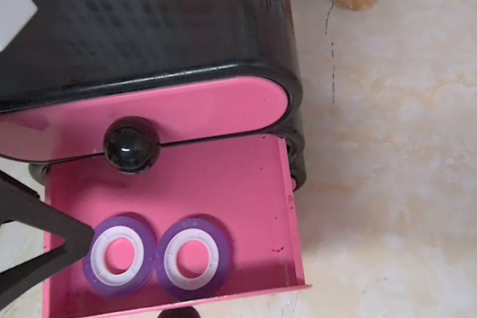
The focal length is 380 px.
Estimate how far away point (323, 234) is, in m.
0.350
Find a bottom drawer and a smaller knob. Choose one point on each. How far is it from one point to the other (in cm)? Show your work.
Bottom drawer: at (225, 182), depth ~ 26.8 cm
Smaller knob: at (131, 142), depth ~ 20.7 cm
Difference in the image plane ~ 4.9 cm
Depth difference = 26.8 - 20.7 = 6.1 cm
Distance = sqrt(difference in the image plane**2 + depth difference**2) = sqrt(4.9**2 + 6.1**2) = 7.8 cm
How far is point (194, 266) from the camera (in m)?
0.257
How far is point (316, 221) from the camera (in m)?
0.355
